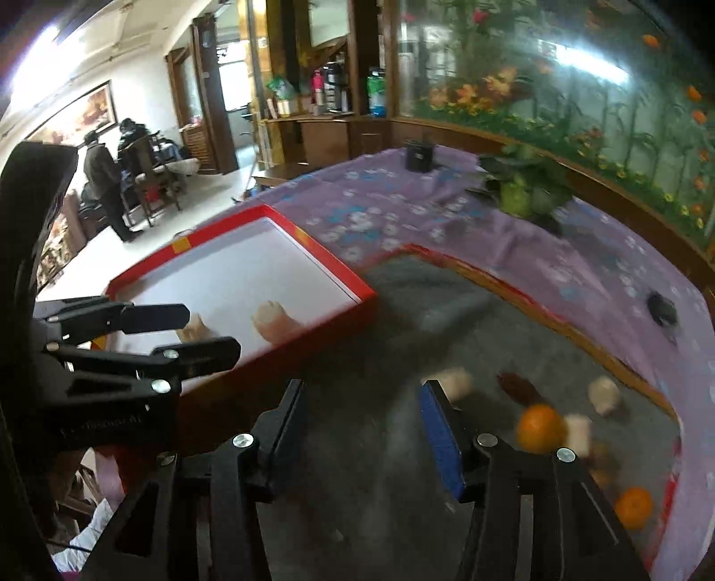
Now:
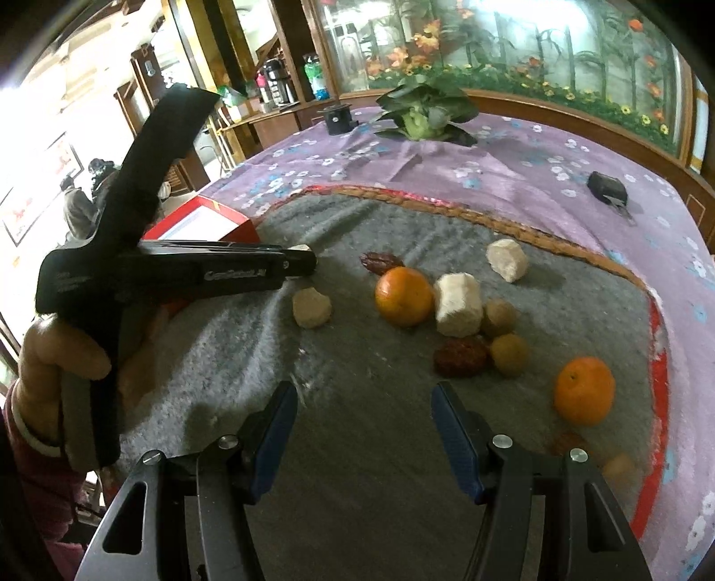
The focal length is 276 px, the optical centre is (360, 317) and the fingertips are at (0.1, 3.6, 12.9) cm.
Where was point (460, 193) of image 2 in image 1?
[563, 304]
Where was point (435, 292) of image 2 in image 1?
[562, 430]
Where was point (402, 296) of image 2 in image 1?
[545, 433]
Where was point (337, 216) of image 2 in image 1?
[460, 303]
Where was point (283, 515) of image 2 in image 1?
out of view
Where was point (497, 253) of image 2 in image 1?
[600, 391]
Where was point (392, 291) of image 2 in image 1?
[538, 427]
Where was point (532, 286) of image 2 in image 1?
[612, 419]
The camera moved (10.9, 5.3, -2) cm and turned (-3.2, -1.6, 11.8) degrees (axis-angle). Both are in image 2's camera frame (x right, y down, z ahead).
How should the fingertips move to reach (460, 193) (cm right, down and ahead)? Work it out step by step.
Match in image 1: (563, 304)
Lens distortion: too large to triangulate
Depth ≈ 23.1 cm
Right of the camera ≈ 9.6 cm
Down from the camera ≈ -11.9 cm
Offset = (right, down, depth) − fingertips = (9.6, -11.9, 23.1) − (0.1, 3.6, 12.9) = (9.5, -15.5, 10.2) cm
Would the fingertips close on that exact spot? no
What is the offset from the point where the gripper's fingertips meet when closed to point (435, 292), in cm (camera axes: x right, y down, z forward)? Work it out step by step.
Match in image 1: (562, 430)
Lens distortion: too large to triangulate
Depth ≈ 15.4 cm
Right of the camera ≈ 4.3 cm
Down from the camera ≈ -1.5 cm
Offset = (right, down, depth) − fingertips = (4.3, -1.5, 15.4) − (0.1, 3.6, 12.9) = (4.2, -5.1, 2.5) cm
Would the fingertips close on that exact spot? no
